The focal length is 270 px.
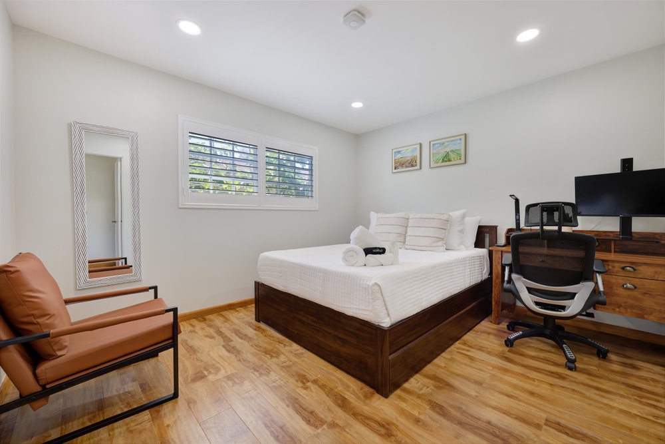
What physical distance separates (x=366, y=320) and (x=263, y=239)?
2200mm

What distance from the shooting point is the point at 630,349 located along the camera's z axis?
2.23 meters

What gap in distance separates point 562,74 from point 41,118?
4890mm

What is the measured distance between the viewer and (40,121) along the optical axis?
2.17 metres

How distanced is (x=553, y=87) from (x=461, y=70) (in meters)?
1.07

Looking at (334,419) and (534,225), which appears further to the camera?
(534,225)

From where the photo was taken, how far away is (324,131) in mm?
4344

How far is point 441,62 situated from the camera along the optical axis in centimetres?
258

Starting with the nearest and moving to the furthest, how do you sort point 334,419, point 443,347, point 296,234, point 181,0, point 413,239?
1. point 334,419
2. point 181,0
3. point 443,347
4. point 413,239
5. point 296,234

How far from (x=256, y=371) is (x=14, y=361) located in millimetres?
1242

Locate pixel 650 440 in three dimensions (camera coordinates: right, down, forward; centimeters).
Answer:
(157, 108, 132)

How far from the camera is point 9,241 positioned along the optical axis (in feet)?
6.26

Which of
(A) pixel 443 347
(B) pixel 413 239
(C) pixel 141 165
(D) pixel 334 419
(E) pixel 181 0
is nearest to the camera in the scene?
(D) pixel 334 419

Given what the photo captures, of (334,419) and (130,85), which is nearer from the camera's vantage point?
(334,419)

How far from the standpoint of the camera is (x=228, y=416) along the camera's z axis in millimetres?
1518

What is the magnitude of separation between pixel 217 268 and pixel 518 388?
2993 mm

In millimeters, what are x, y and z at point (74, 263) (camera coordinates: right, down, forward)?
(-2243, 365, 2322)

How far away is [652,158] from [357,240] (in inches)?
108

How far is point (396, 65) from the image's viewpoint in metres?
2.65

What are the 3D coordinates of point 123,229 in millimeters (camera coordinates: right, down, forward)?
(-1992, 76, 2541)

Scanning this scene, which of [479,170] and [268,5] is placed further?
[479,170]

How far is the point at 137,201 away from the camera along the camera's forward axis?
102 inches

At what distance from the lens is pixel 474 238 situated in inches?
128
